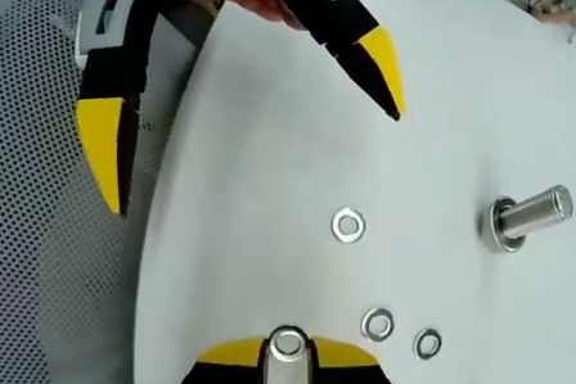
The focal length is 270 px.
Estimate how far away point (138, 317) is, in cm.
14.6
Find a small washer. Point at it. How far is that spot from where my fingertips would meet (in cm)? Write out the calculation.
Where the fingertips would meet: at (284, 345), depth: about 12.5 cm
Small washer: at (346, 213), depth: about 15.2 cm
Ahead = object depth - fingertip depth = 15.2 - 12.5 = 2.7 cm
Right of the fingertips: about 3.6 cm
Down from the fingertips: about -6.6 cm
Distance = sqrt(ahead^2 + right^2 + down^2) = sqrt(2.7^2 + 3.6^2 + (-6.6)^2) = 8.0 cm
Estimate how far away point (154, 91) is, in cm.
17.0
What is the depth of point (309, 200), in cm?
15.6
